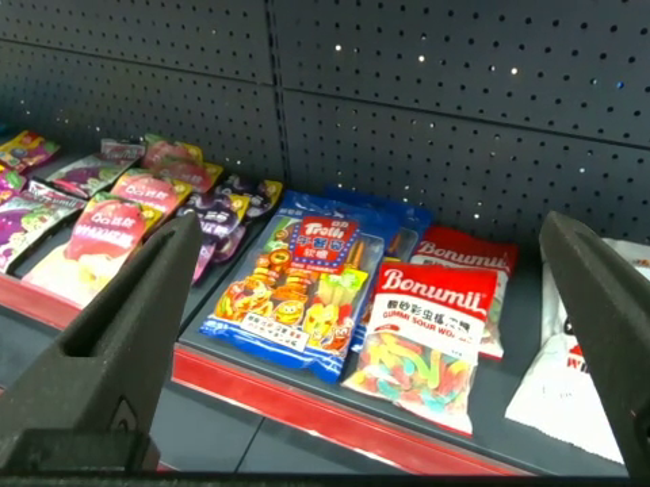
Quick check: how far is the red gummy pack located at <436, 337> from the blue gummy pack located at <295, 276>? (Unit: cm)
~16.8 centimeters
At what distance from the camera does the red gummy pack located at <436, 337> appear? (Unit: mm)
It's roughly 447 millimeters from the lens.
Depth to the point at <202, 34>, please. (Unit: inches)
Roughly 23.1 inches from the viewpoint.
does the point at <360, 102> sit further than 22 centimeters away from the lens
yes
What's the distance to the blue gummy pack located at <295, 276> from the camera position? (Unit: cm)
That's 50.9 centimeters.
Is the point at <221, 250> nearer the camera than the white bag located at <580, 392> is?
no
